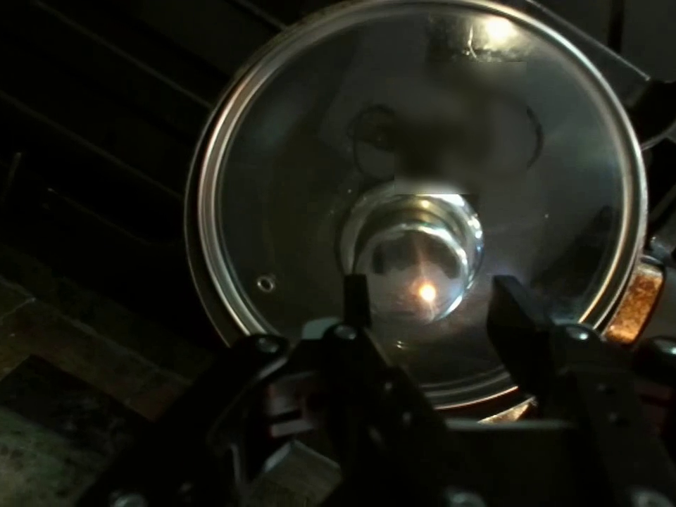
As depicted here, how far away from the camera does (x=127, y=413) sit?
0.326 meters

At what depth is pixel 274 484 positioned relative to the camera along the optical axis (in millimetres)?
353

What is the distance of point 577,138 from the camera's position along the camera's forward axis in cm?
20.7

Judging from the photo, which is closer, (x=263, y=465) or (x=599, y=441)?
(x=599, y=441)

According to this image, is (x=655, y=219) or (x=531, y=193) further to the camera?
(x=655, y=219)

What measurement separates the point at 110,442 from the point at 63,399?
1.54 inches

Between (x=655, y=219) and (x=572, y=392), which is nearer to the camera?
(x=572, y=392)

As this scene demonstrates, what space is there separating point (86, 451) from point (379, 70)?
0.204 metres

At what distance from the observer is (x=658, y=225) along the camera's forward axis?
28.9cm

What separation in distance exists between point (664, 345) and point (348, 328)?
0.072 metres

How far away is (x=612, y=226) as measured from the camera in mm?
210

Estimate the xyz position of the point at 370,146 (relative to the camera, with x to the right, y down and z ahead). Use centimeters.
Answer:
(1.3, -4.4, 21.3)

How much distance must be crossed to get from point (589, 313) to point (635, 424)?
137 millimetres

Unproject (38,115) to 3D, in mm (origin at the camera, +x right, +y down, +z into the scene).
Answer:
(-151, -69, 259)

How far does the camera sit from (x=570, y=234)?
0.216m

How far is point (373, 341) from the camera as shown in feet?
0.405

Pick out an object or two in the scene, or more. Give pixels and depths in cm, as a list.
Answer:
- pan (637,303): 23.0 cm

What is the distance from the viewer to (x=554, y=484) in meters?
0.082
